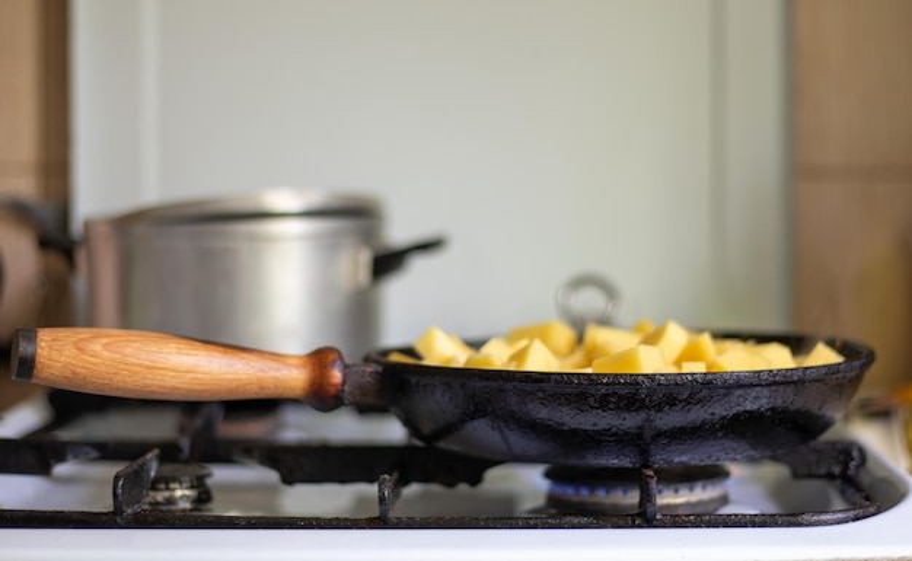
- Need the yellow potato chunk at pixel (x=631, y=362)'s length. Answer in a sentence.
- Lengthwise, the yellow potato chunk at pixel (x=631, y=362) comes in at around 3.6 centimetres.
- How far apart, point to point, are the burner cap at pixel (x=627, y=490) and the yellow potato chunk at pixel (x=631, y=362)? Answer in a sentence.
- The distance separating the burner cap at pixel (x=627, y=490) and the yellow potato chunk at pixel (x=631, y=362) is roughly 10.0 centimetres.
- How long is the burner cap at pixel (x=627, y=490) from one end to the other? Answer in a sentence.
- The maximum extent of the burner cap at pixel (x=627, y=490) is roughly 9.6 centimetres.
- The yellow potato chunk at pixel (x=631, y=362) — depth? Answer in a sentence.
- From the viewpoint of this photo, the yellow potato chunk at pixel (x=631, y=362) is 84.7 centimetres away.
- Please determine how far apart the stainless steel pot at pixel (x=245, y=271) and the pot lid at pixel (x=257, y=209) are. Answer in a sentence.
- The estimated distance from the pot lid at pixel (x=257, y=209) to the stainless steel pot at pixel (x=245, y=271) is 4.3 centimetres.
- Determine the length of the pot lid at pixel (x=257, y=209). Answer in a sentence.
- At its longest, the pot lid at pixel (x=257, y=209) measures roughly 18.1 centimetres.
